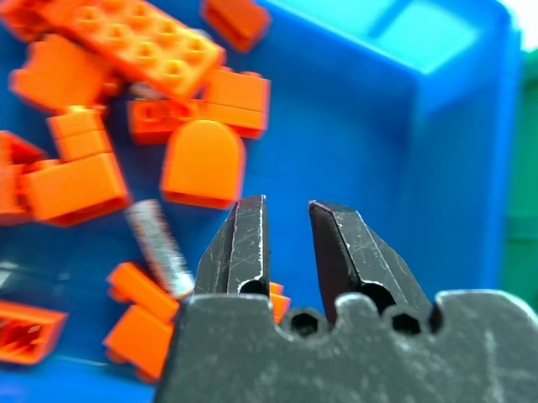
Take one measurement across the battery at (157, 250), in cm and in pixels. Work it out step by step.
True size ≈ 1.6 cm
Endpoints: (145, 256), (176, 242)
Apparent size = √((176 − 145)² + (256 − 242)²) = 34 px
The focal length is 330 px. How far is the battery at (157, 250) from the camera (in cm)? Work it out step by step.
Depth = focal length × true size ÷ apparent size = 330 × 1.6 ÷ 34 = 15.5 cm
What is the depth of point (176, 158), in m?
0.138
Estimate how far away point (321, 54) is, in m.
0.204
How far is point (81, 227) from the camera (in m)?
0.150
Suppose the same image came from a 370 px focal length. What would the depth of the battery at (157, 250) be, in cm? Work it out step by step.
Depth = focal length × true size ÷ apparent size = 370 × 1.6 ÷ 34 = 17.4 cm
